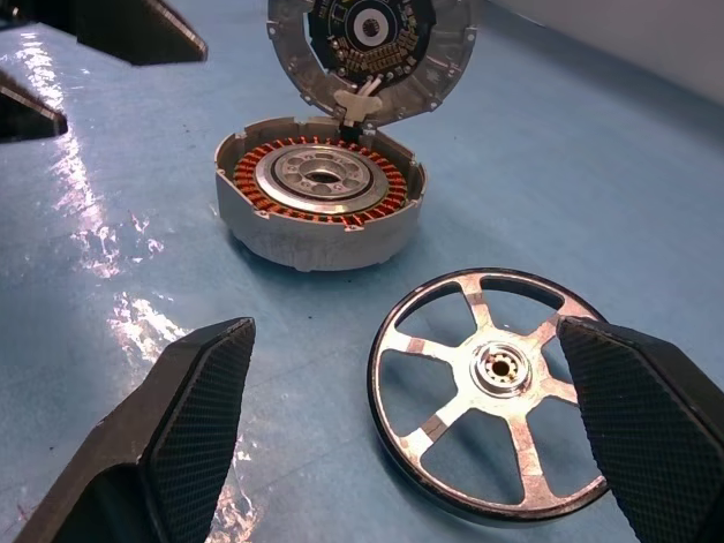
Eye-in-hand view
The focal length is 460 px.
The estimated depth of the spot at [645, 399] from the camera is 7.4 centimetres.
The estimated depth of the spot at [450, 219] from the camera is 24.5 centimetres.
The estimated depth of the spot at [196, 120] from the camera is 28.7 centimetres.
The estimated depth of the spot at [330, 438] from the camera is 15.1 centimetres.
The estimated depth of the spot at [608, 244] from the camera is 24.7 centimetres.
